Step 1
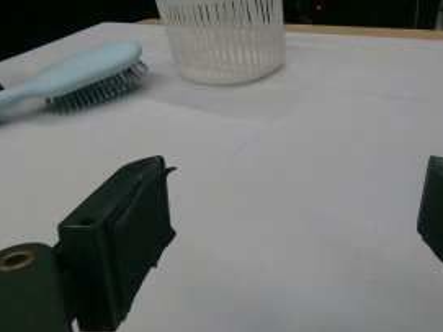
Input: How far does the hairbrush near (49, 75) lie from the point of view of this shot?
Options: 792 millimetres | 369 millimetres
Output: 369 millimetres
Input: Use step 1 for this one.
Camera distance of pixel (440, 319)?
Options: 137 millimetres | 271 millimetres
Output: 137 millimetres
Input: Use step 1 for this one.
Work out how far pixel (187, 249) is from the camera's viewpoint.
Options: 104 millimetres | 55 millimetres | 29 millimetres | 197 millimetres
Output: 197 millimetres
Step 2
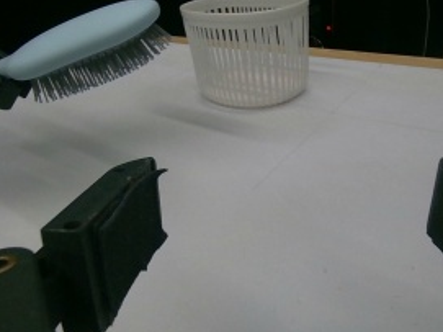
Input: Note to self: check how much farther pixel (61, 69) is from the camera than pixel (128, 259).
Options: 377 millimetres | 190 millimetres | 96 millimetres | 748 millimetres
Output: 190 millimetres
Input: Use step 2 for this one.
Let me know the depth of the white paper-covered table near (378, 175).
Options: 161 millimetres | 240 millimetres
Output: 240 millimetres
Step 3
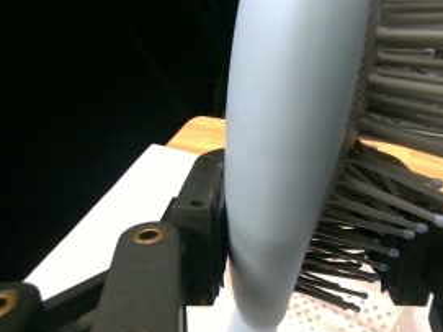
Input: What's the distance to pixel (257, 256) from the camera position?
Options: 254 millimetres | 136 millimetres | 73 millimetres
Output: 73 millimetres
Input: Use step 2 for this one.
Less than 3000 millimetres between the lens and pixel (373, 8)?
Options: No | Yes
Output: Yes
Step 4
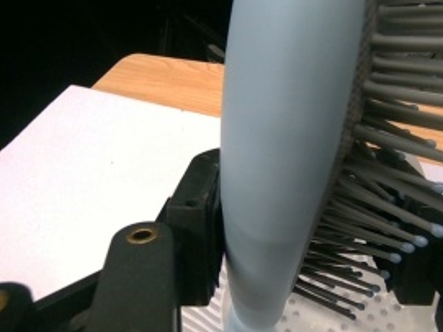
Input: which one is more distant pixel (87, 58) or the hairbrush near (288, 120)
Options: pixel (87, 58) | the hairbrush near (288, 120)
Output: pixel (87, 58)
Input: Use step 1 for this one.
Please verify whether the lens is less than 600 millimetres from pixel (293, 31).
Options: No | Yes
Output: Yes
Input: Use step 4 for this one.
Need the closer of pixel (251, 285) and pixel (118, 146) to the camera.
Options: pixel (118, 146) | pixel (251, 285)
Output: pixel (251, 285)
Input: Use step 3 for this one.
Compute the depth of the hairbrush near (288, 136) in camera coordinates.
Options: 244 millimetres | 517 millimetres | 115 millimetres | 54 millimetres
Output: 54 millimetres
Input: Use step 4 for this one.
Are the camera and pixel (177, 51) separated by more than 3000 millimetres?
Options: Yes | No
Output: No
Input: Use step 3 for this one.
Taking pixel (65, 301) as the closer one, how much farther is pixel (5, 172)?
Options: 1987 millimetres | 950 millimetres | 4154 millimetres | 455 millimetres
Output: 950 millimetres
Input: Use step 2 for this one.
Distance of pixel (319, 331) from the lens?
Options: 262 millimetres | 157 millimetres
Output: 157 millimetres
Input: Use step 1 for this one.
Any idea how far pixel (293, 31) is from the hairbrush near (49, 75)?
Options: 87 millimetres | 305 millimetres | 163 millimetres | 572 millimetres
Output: 305 millimetres
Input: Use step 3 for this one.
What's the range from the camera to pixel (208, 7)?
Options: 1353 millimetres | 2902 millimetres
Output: 1353 millimetres
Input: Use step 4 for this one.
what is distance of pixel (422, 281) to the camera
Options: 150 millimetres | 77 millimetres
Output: 77 millimetres
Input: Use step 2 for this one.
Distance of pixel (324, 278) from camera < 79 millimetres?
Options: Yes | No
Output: No
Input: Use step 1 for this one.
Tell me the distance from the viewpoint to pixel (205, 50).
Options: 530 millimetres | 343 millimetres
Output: 343 millimetres
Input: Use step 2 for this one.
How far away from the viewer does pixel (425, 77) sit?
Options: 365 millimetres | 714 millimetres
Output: 365 millimetres
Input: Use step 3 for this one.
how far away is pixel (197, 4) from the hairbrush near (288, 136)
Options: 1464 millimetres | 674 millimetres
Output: 1464 millimetres
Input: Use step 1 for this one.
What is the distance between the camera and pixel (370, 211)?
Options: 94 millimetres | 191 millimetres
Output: 191 millimetres
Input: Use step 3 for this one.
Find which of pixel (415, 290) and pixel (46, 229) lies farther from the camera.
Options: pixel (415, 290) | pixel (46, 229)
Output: pixel (46, 229)
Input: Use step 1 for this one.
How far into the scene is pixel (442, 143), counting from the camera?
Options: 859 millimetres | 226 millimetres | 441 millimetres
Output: 226 millimetres
